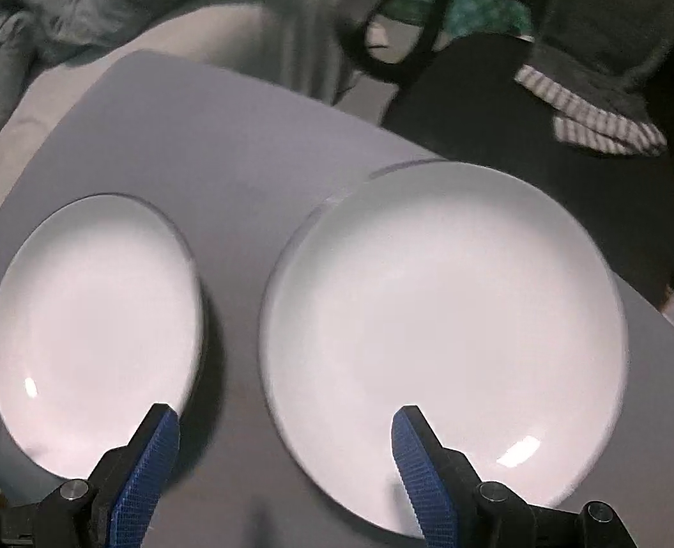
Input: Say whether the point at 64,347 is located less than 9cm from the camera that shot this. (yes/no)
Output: no
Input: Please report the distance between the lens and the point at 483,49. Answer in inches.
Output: roughly 20.9in
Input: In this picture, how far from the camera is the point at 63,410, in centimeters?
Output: roughly 19.1cm
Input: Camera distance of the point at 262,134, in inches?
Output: roughly 9.6in
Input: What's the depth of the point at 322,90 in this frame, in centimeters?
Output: roughly 98.8cm
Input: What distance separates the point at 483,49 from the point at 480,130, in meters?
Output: roughly 0.179m
